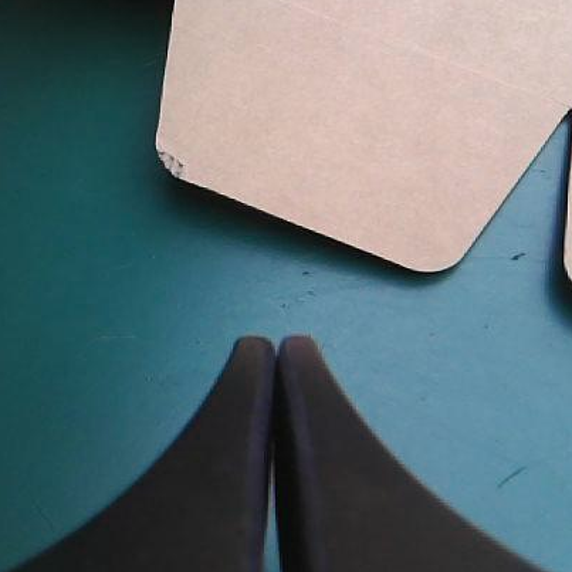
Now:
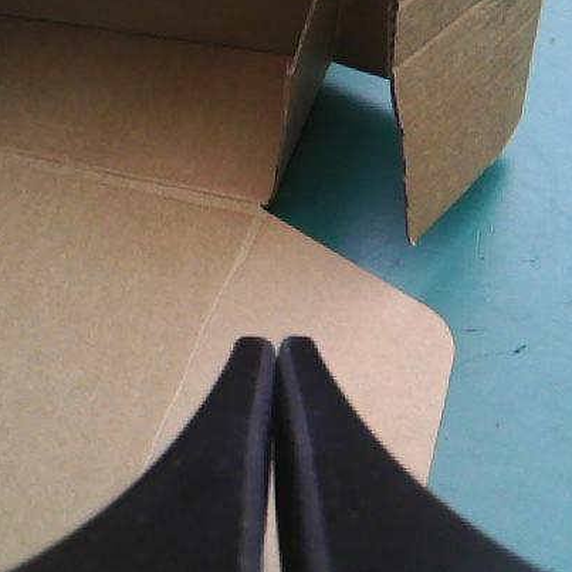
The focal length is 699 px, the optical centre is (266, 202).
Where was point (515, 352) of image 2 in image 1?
[513, 261]
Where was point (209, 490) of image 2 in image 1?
on the gripper
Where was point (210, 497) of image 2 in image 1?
on the gripper
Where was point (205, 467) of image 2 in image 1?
on the gripper
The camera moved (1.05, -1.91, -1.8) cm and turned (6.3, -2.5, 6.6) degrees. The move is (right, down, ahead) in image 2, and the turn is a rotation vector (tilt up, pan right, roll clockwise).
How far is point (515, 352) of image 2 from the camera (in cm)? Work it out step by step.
In image 1: (513, 261)
Lens distortion: small
With the camera's turn undone = (513, 261) rotated by (-6.3, 2.5, -6.6) degrees = (561, 309)
Parallax in x = 561 - 515 = 46 px
Pixels from centre = 561 - 266 = 295 px
Depth = (focal length × move right - pixels from centre × move ahead) / parallax = (699 × 1.05 - 295 × (-1.8)) / 46 = (733.95 - (-531)) / 46 = 1264.95 / 46 = 27.5 cm
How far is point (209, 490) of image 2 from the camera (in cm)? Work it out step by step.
In image 1: it moves with the camera, so can't triangulate
Depth by eye ≈ 7.4 cm
